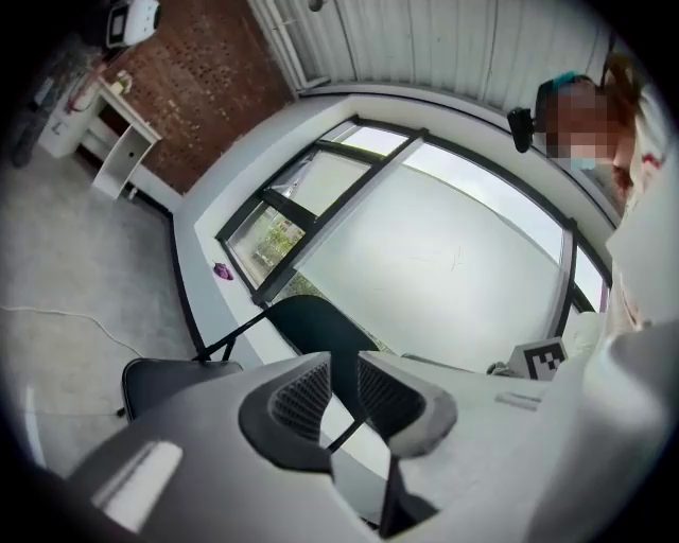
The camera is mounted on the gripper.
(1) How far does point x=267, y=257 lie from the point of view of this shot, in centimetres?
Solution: I'd estimate 133.2 cm.
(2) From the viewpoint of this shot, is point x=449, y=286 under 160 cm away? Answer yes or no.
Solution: Yes
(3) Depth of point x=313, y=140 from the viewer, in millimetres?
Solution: Approximately 1421 mm.
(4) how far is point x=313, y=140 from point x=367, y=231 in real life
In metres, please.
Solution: Roughly 1.285 m in a straight line.
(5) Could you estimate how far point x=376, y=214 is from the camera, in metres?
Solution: 1.079 m, roughly.
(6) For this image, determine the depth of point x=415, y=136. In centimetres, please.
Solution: Depth: 113.0 cm.
